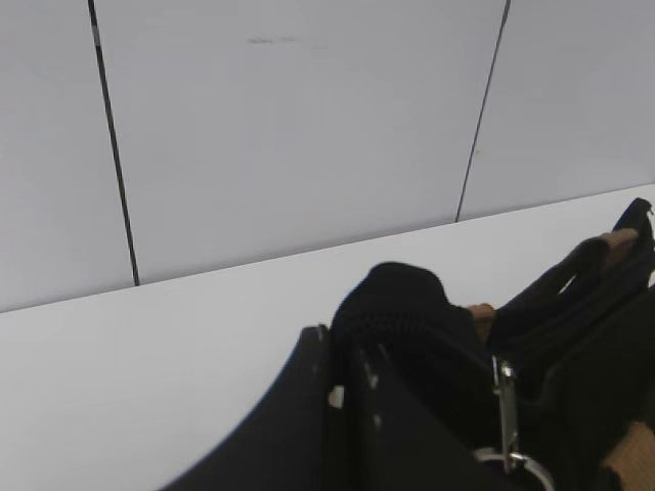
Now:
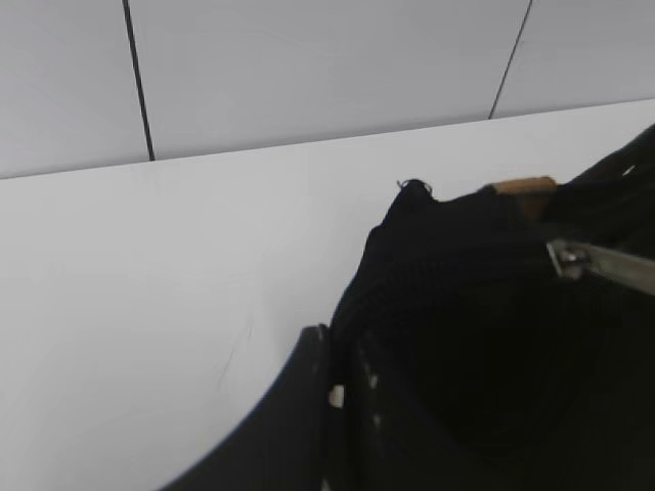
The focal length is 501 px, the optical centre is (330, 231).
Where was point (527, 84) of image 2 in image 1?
[486, 188]
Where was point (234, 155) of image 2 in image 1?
[217, 274]
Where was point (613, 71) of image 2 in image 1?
[563, 171]
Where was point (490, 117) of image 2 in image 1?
[457, 219]
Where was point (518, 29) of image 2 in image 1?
[470, 143]
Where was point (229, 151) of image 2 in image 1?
[212, 270]
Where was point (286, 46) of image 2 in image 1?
[261, 173]
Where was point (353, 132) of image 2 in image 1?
[329, 243]
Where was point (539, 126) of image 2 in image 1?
[502, 226]
